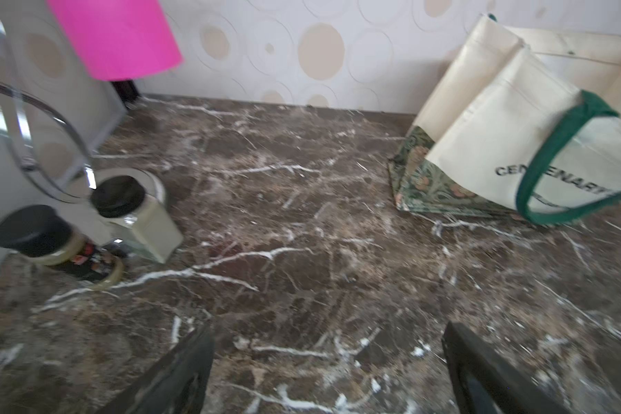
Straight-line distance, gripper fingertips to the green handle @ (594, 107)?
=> 11 inches.
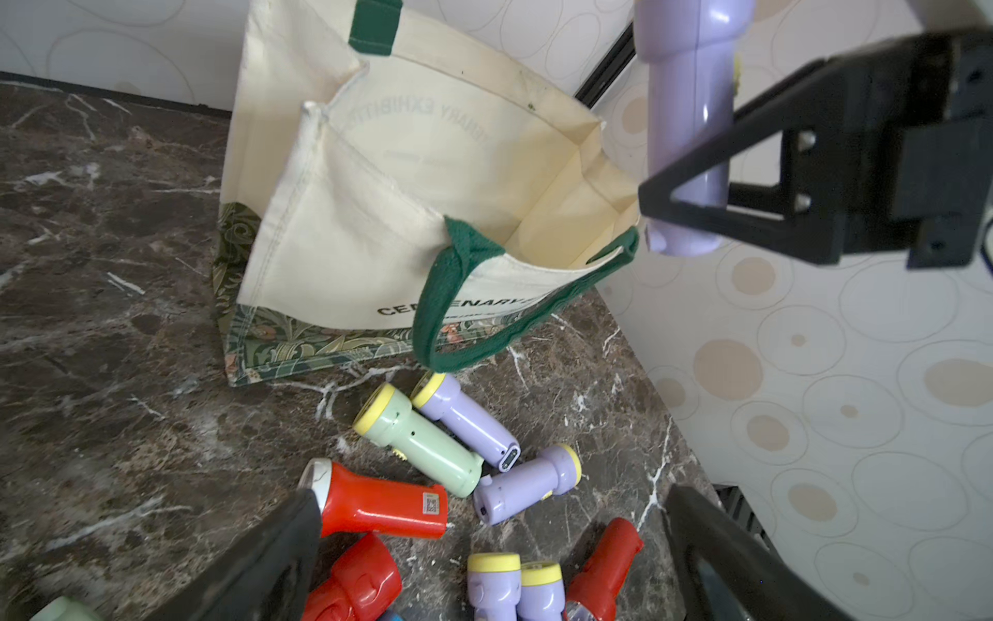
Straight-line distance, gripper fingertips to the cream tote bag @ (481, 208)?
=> 15 inches.
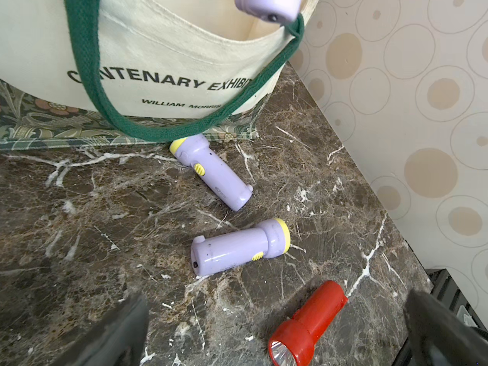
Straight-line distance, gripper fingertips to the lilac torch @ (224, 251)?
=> 8 inches.
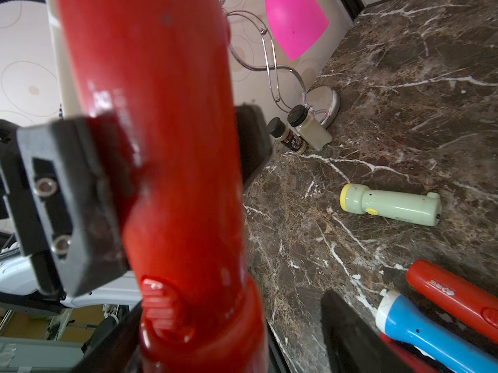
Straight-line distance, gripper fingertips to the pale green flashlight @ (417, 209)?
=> 11 inches.
